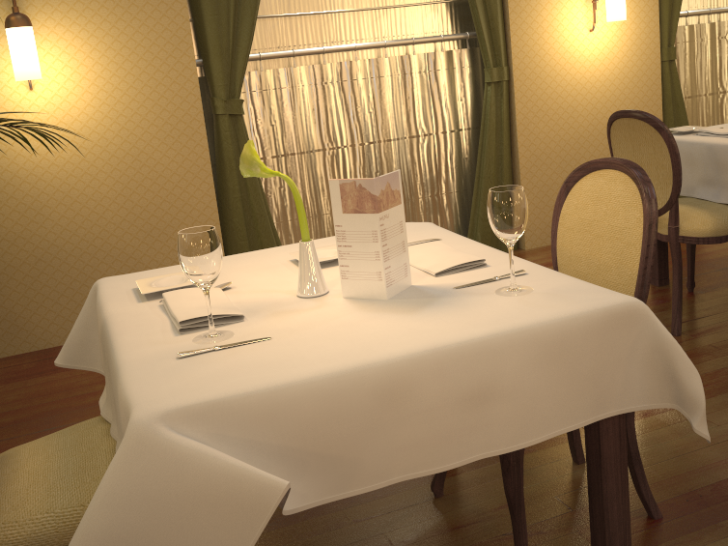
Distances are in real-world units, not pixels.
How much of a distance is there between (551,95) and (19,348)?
329 centimetres

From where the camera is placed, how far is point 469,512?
2443 millimetres

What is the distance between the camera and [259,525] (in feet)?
4.61

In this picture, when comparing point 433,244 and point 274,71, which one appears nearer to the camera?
point 433,244

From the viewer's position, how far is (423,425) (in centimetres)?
160

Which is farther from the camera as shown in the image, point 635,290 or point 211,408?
point 635,290

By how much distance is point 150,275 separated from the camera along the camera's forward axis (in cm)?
239

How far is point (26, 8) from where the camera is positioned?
4.07 metres

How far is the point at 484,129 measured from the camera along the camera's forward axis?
509cm

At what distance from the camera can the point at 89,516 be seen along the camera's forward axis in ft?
4.70

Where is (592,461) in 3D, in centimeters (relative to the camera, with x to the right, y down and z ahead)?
(50, 41, 187)

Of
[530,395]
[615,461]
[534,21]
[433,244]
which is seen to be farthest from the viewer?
[534,21]

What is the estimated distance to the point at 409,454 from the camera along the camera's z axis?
5.26ft

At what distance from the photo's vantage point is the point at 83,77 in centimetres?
422

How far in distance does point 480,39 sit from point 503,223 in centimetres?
344

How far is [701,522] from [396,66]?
336 centimetres

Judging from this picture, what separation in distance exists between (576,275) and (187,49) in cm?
273

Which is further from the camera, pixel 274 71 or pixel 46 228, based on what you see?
pixel 274 71

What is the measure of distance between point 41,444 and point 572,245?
1453 millimetres

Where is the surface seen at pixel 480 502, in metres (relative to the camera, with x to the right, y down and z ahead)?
(0.34, 0.66, 2.49)

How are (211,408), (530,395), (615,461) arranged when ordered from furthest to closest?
(615,461), (530,395), (211,408)

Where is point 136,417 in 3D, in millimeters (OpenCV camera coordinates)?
(-371, 236, 1428)

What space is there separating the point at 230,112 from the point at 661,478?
2942mm
